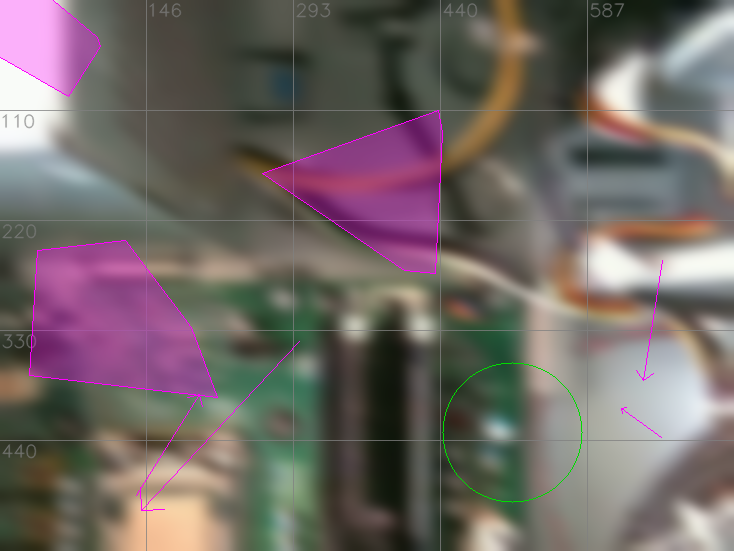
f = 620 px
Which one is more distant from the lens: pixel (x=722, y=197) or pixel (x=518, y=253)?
Pixel (x=518, y=253).

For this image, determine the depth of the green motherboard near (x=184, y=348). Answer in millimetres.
~206 mm.

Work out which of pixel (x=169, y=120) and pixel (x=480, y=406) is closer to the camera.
Pixel (x=169, y=120).

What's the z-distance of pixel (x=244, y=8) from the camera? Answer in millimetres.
~222 mm.

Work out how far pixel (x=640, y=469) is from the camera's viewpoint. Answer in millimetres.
~228 mm.

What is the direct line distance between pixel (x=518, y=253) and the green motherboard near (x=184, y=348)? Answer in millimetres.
~122 mm.

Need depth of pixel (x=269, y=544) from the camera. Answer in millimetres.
~202 mm.

